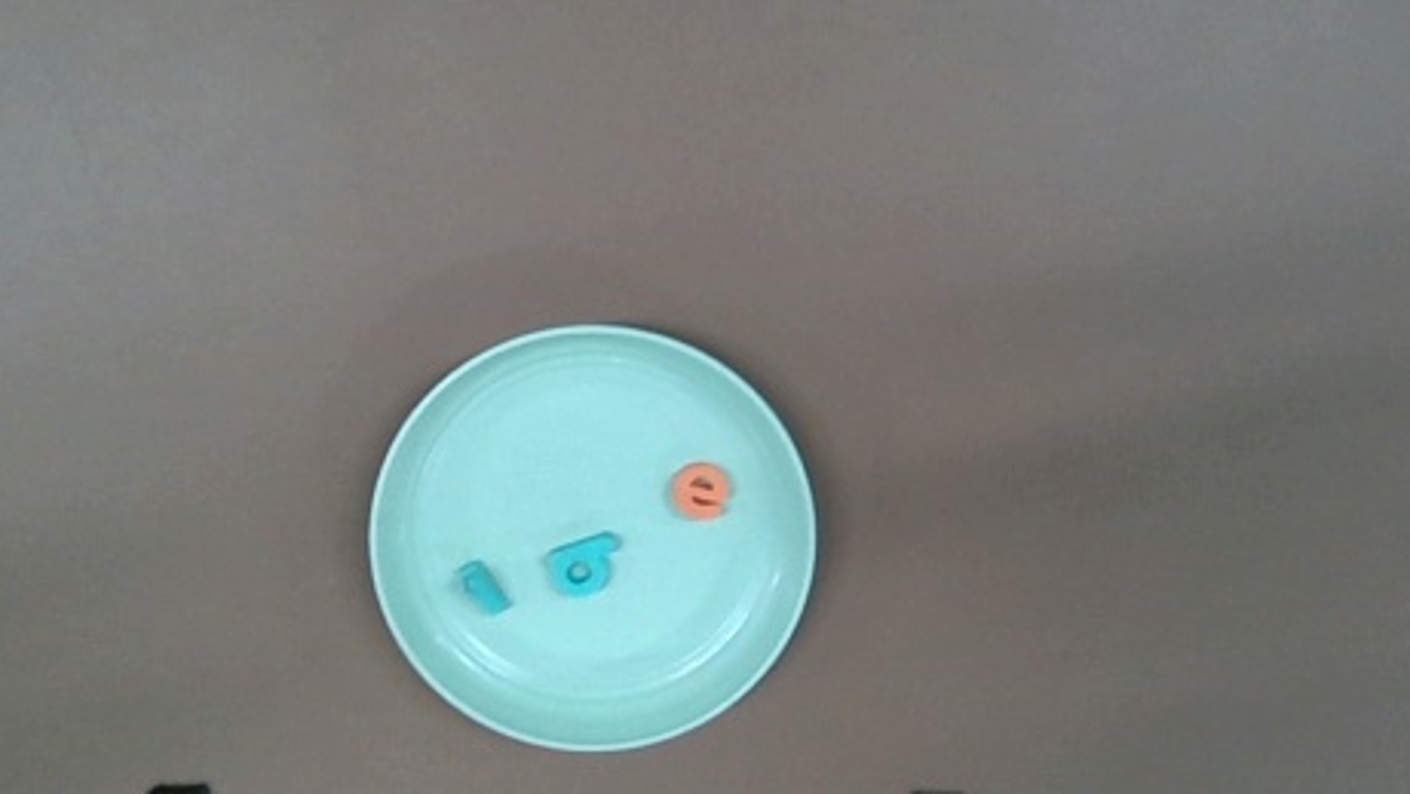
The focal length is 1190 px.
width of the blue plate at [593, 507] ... 198 mm
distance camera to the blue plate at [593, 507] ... 546 mm
